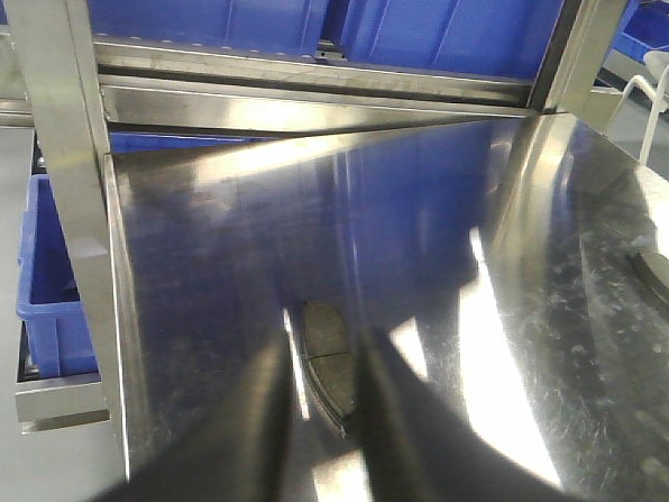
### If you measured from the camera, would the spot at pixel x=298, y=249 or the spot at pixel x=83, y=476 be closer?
the spot at pixel x=298, y=249

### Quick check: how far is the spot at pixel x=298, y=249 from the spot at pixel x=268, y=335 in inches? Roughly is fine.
It comes to 4 inches.

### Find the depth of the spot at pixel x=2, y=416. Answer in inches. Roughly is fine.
About 47 inches from the camera.

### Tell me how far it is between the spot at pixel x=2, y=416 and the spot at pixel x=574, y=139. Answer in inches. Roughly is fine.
roughly 48 inches

